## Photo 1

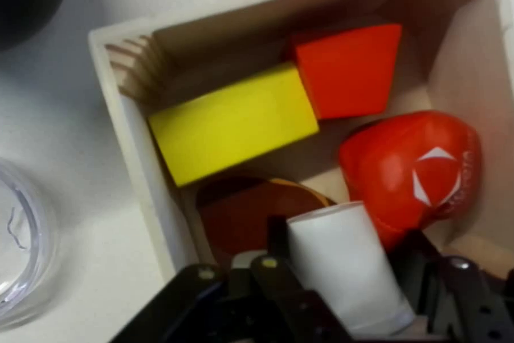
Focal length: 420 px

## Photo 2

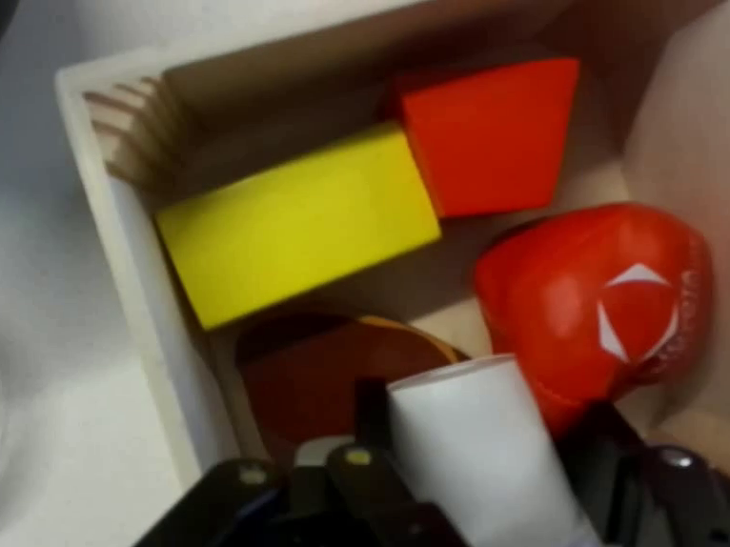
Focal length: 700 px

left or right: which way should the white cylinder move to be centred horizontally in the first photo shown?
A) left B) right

A

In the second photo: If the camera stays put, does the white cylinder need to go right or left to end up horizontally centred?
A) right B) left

B

